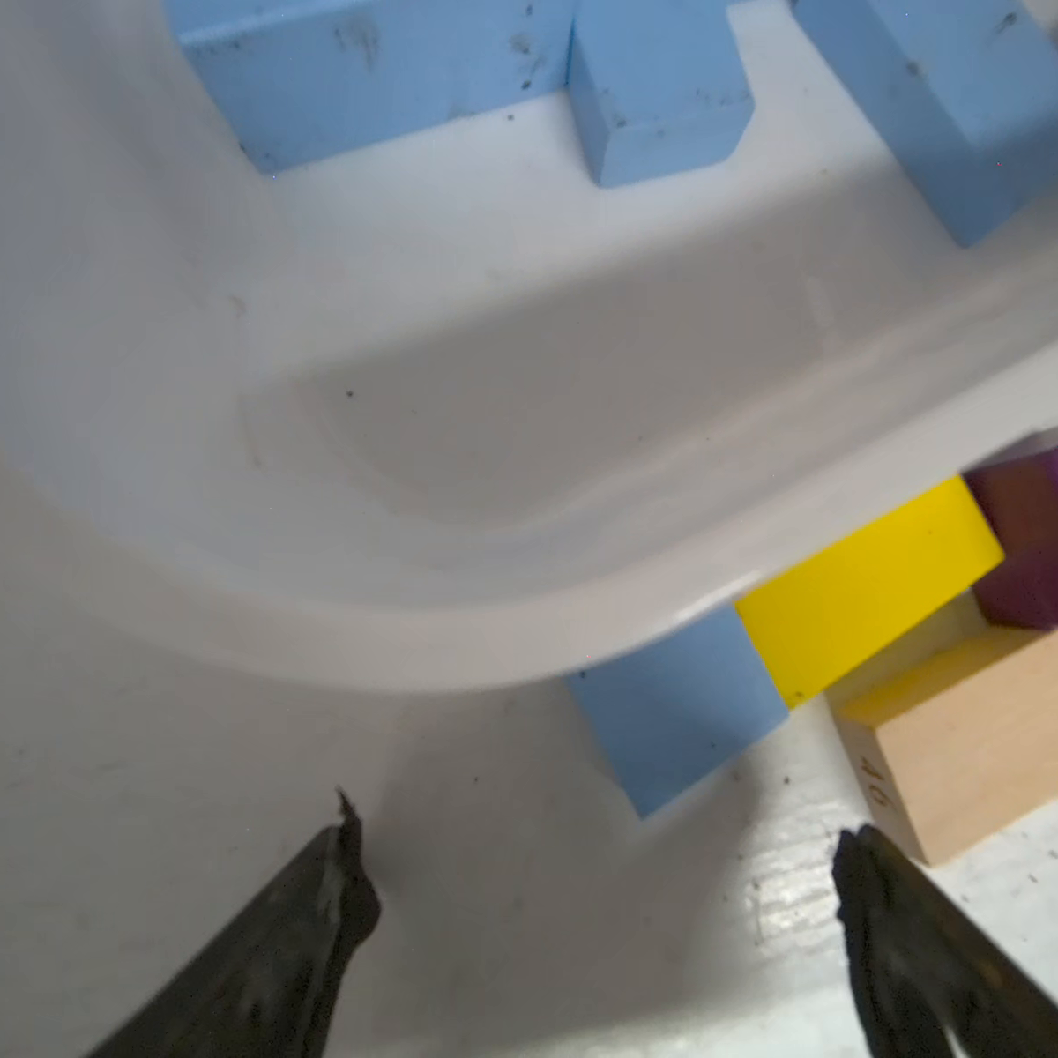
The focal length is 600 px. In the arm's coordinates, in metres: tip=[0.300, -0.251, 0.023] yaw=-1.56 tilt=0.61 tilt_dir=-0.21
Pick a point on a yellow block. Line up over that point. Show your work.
Yellow block: at (851, 596)
Spot straight below the gripper: (583, 823)
Offset right in the image ≈ 0.045 m
Offset up in the image ≈ 0.039 m
Image right, in the arm's axes = (cos(yaw), sin(yaw)) = (cos(-1.56), sin(-1.56)) = (0.011, -1.000)
Image up, in the arm's axes = (-sin(yaw), cos(yaw)) = (1.000, 0.011)
Move = offset right × image right + offset up × image up = 0.045 × (0.011, -1.000) + 0.039 × (1.000, 0.011) = (0.039, -0.045) m
New position = tip + move = (0.300, -0.251) + (0.039, -0.045) = (0.339, -0.296) m
Distance to move = √(0.039² + (-0.045)²) = 0.060 m
Lined up before the move (within 0.02 m)? 0.060 ≥ 0.02, so no
